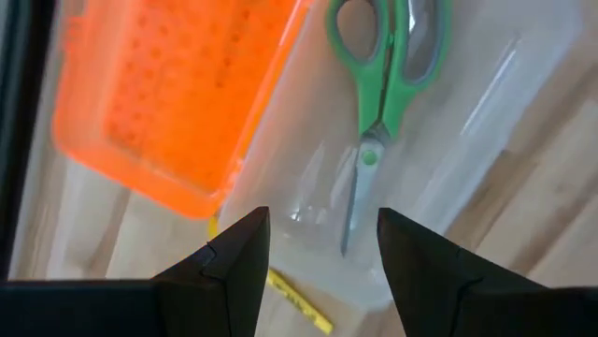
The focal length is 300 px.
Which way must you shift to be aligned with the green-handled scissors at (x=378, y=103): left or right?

right

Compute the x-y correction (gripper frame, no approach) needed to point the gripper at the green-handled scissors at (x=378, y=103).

4.1 centimeters to the right / 2.9 centimeters up

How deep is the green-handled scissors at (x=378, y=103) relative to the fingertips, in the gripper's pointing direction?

approx. 10.5 centimeters

